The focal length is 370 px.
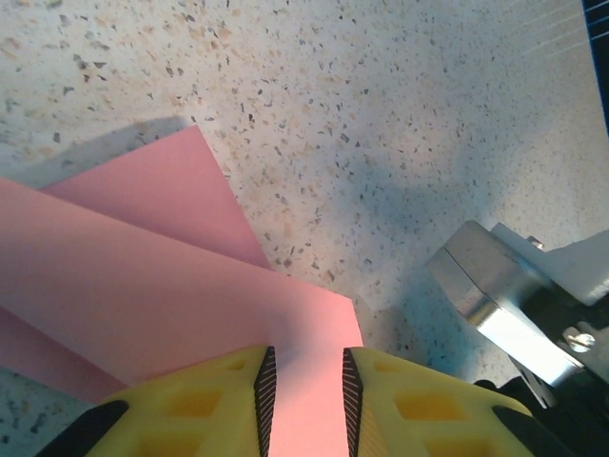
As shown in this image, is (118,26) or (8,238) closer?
(8,238)

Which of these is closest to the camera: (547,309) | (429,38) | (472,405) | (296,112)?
(472,405)

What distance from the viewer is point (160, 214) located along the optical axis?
0.328 feet

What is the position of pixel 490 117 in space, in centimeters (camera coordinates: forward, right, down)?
(24.6, 12.5, -7.4)

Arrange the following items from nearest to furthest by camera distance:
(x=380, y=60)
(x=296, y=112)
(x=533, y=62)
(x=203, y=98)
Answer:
(x=203, y=98), (x=296, y=112), (x=380, y=60), (x=533, y=62)

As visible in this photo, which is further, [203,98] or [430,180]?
[430,180]

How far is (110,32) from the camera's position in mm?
97

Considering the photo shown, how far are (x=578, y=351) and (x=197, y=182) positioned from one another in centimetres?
11.3

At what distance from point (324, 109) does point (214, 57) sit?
4.7 centimetres

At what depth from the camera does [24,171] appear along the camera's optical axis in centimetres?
8.3

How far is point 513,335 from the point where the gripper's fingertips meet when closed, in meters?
0.06

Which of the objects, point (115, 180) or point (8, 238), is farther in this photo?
point (115, 180)

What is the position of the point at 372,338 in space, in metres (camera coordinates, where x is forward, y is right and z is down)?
(0.153, 0.028, 0.046)

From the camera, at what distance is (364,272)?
0.502 feet

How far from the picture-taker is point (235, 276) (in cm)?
9.9

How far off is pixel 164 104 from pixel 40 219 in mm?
46

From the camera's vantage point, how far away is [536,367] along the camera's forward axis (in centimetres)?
10.3

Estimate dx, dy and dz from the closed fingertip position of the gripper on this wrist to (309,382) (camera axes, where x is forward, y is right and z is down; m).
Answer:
(0.021, 0.000, 0.014)

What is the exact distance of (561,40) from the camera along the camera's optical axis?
37.4 cm

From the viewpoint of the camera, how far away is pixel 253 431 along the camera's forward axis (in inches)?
2.73

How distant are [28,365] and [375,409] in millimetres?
74

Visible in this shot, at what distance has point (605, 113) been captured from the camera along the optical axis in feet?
1.57

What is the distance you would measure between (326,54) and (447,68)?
10.1cm

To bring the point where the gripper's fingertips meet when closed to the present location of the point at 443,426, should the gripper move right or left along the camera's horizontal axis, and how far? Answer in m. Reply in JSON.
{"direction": "right", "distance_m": 0.021}

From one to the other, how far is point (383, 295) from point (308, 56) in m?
0.10

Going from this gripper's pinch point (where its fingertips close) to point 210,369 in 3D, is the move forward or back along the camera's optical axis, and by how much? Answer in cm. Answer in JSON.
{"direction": "back", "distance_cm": 1.8}

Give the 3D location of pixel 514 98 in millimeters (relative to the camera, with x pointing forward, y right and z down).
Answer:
(277, 158, -98)
